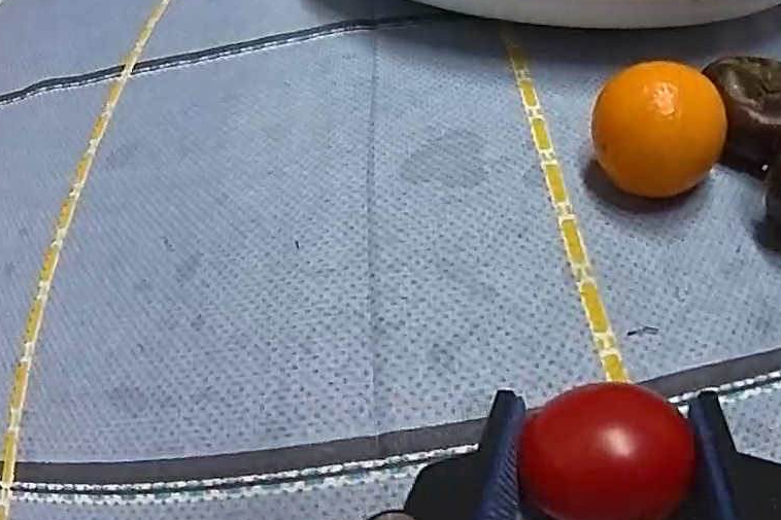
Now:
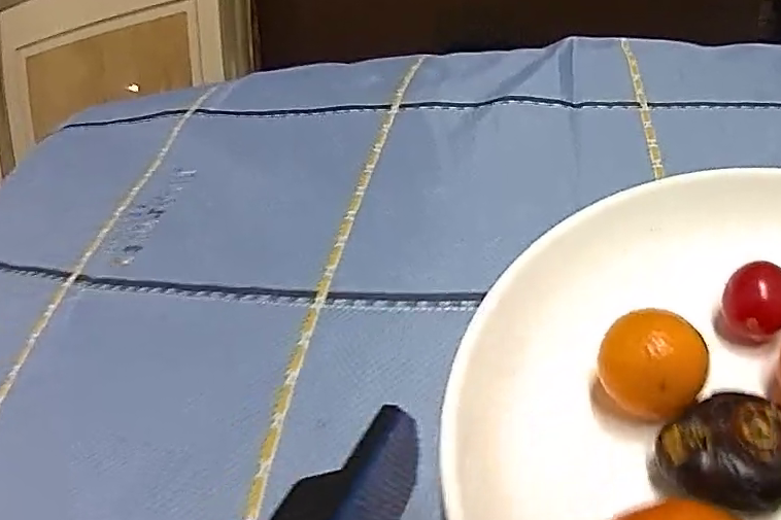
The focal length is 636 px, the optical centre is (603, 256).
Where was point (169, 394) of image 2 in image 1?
out of view
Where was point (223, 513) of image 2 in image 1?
[146, 5]
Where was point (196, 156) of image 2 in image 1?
out of view
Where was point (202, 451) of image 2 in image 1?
out of view
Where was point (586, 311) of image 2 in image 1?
out of view
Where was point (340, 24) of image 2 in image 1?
out of view
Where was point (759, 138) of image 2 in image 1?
out of view
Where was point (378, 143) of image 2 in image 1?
out of view
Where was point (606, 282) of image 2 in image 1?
out of view
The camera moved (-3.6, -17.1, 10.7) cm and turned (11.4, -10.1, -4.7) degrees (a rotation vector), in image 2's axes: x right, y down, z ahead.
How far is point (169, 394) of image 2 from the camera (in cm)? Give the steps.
Same point in image 1: out of view, so can't triangulate
Estimated depth ≈ 20.6 cm
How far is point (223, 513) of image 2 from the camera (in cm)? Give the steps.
Same point in image 1: (146, 5)
Lens distortion: too large to triangulate
Estimated depth ≈ 17.3 cm
